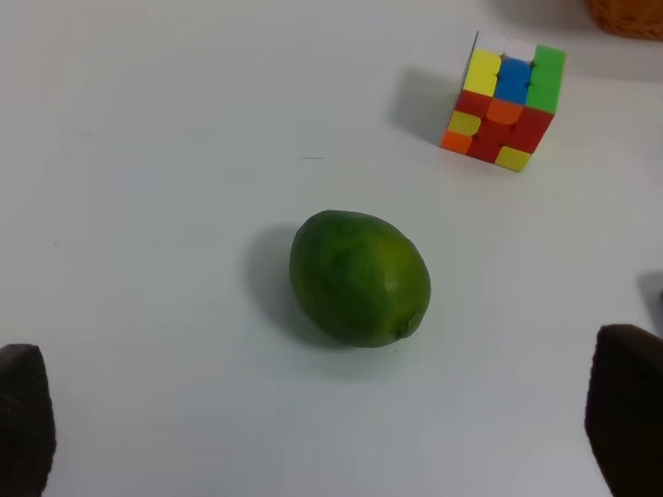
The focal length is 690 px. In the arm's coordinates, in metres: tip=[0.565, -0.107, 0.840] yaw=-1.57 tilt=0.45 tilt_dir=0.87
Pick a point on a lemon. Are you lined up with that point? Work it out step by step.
Lemon: at (360, 277)
Going straight down, the gripper lands at: (435, 274)
Error right in the image ≈ -0.026 m
Error up in the image ≈ -0.003 m
Image right, in the arm's axes = (cos(yaw), sin(yaw)) = (cos(-1.57), sin(-1.57)) = (0.001, -1.000)
Image up, in the arm's axes = (-sin(yaw), cos(yaw)) = (1.000, 0.001)
Move = error right × image right + error up × image up = -0.026 × (0.001, -1.000) + (-0.003) × (1.000, 0.001) = (-0.003, 0.026) m
Target = tip + move = (0.565, -0.107) + (-0.003, 0.026) = (0.562, -0.081) m
Length of the move = √((-0.003)² + 0.026²) = 0.026 m
Lined up (within 0.02 m)? 0.026 ≥ 0.02, so no
